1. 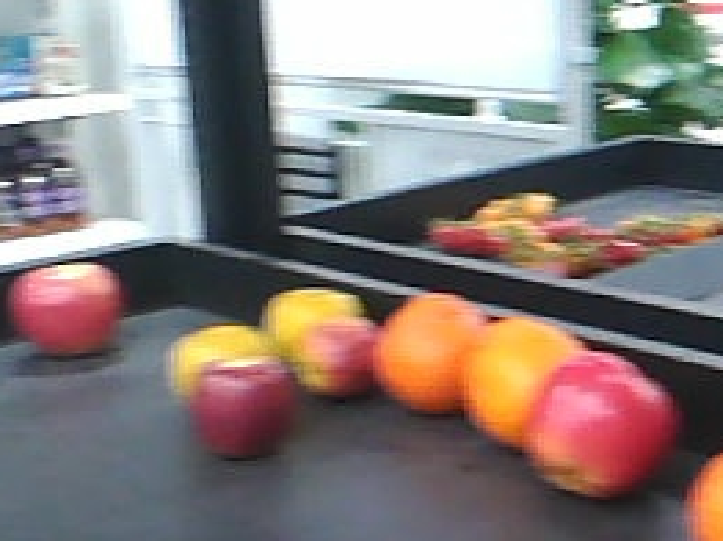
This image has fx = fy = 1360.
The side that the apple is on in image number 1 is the right.
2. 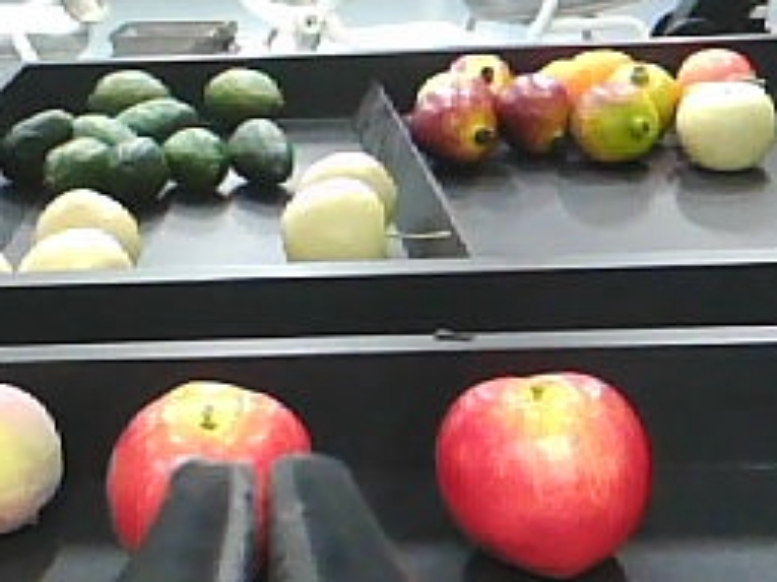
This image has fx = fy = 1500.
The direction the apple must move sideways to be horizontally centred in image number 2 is left.
